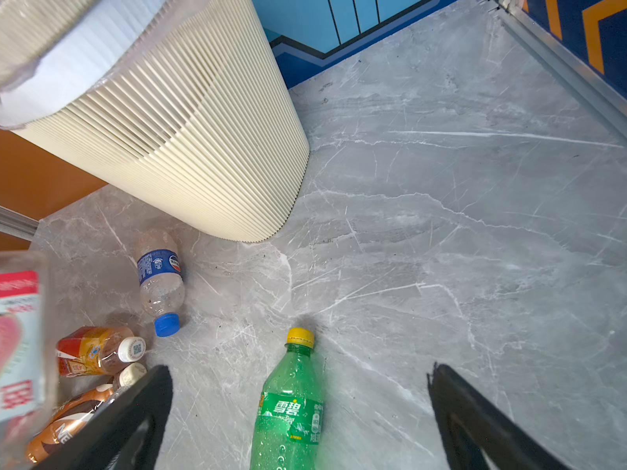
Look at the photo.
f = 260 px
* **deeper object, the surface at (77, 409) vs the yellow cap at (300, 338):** The surface at (77, 409).
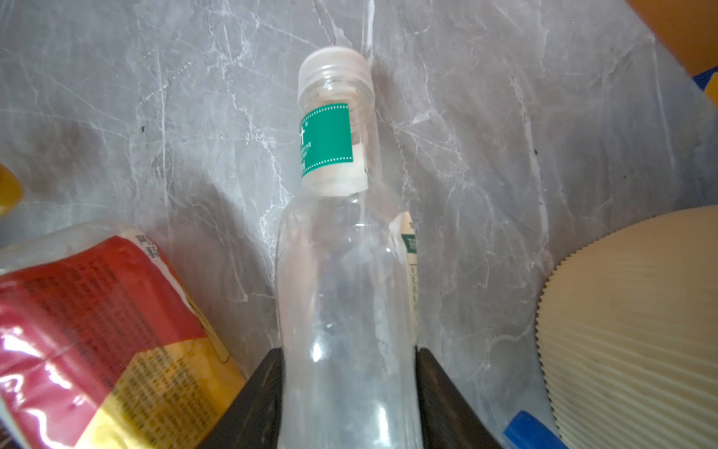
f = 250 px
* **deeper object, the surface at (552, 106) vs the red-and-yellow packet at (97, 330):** The surface at (552, 106).
